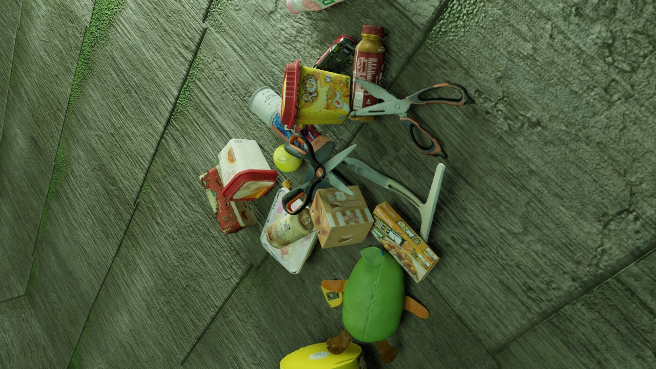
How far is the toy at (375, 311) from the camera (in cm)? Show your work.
Endpoints: (383, 250), (384, 362)
Physical size: about 22.7 cm
Size in pixels = sqrt((384 - 383)^2 + (362 - 250)^2) = 112 px
Focal length: about 470 px
Distance from the camera = focal length * physical size / size in pixels = 470 * 22.7 / 112 = 95.3 cm
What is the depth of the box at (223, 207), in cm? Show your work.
Endpoints: (213, 167), (240, 230)
Physical size: about 17.3 cm
Size in pixels = sqrt((240 - 213)^2 + (230 - 167)^2) = 69 px
Distance from the camera = focal length * physical size / size in pixels = 470 * 17.3 / 69 = 117.8 cm
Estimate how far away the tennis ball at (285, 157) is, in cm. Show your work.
Endpoints: (274, 150), (296, 169)
Physical size: about 6.5 cm
Size in pixels = sqrt((296 - 274)^2 + (169 - 150)^2) = 29 px
Distance from the camera = focal length * physical size / size in pixels = 470 * 6.5 / 29 = 105.3 cm
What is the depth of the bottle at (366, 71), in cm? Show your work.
Endpoints: (373, 25), (361, 121)
Physical size: about 18.2 cm
Size in pixels = sqrt((373 - 361)^2 + (121 - 25)^2) = 97 px
Distance from the camera = focal length * physical size / size in pixels = 470 * 18.2 / 97 = 88.2 cm
